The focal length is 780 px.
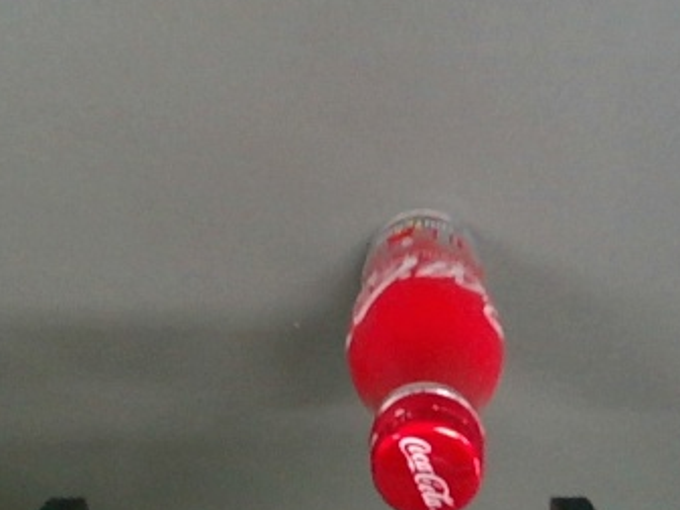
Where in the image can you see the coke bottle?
(423, 361)

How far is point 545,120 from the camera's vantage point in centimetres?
33.7

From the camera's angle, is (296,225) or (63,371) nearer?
(296,225)

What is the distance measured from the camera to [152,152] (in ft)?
1.157

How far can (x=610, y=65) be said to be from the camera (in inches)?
12.97

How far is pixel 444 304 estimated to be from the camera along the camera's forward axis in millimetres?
239

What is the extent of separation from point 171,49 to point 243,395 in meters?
0.165

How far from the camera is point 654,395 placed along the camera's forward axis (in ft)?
1.207

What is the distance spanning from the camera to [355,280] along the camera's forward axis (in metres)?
0.362

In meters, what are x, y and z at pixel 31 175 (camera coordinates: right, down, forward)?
(-0.141, -0.037, 0.359)

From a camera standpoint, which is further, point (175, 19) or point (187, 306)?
point (187, 306)

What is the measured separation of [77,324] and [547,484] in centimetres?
24.2

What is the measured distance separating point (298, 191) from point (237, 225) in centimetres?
3.3

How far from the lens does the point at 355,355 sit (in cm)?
24.1

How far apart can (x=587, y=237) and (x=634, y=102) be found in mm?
63

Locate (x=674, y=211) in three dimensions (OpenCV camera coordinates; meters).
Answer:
(0.150, -0.020, 0.344)

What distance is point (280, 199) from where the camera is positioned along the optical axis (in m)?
0.354

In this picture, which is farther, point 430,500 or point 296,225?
point 296,225
